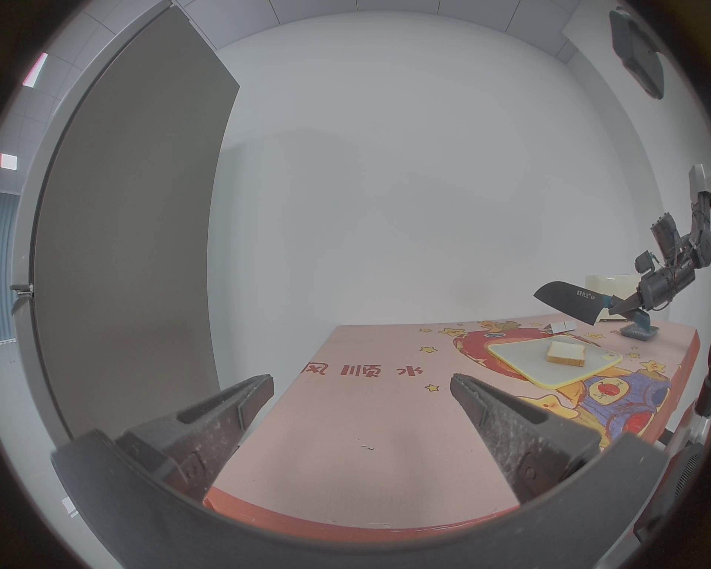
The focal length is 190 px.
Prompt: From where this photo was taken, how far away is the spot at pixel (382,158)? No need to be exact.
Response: 62 cm

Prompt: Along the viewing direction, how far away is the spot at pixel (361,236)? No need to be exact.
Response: 63 cm

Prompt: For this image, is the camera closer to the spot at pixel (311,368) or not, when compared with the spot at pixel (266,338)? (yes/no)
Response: yes

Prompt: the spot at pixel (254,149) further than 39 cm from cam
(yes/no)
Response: yes

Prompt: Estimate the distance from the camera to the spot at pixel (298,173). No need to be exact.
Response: 64 cm

